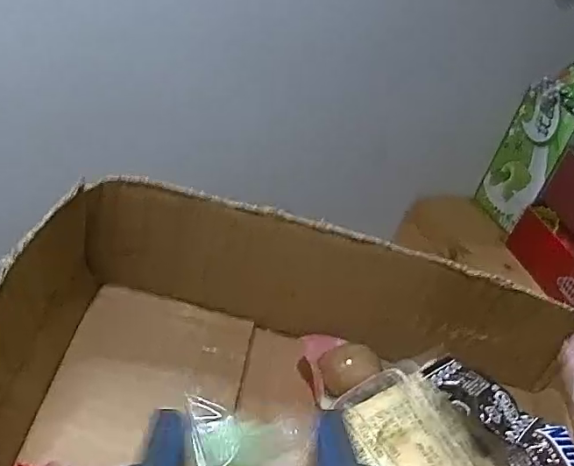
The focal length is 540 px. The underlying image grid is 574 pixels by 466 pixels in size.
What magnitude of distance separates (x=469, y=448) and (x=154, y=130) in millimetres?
517

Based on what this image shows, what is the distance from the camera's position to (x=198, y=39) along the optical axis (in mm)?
556

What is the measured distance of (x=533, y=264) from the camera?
803 millimetres

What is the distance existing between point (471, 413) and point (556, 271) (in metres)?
0.672

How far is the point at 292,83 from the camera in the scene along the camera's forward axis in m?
0.640

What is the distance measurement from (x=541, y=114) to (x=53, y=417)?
82.9 centimetres

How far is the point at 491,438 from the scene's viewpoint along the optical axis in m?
0.190

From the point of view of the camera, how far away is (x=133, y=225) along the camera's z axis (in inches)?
9.20

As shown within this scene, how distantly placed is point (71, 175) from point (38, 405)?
1.495ft

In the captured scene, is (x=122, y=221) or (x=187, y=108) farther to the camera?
(x=187, y=108)

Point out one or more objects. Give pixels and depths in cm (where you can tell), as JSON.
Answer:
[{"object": "open cardboard box", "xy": [103, 275], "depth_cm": 24.7}, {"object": "green sweet", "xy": [235, 441], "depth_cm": 20.7}, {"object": "long clear cracker pack", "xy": [436, 459]}]

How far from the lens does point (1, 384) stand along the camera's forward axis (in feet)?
0.543

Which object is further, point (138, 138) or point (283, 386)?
point (138, 138)

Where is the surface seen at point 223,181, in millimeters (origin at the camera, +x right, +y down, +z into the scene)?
(-81, -67, 699)

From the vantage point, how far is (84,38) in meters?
0.502

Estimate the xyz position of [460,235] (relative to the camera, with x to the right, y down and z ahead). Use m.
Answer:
(0.278, 0.000, 0.836)

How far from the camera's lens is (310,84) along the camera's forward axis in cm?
65.0

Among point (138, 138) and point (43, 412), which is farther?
point (138, 138)
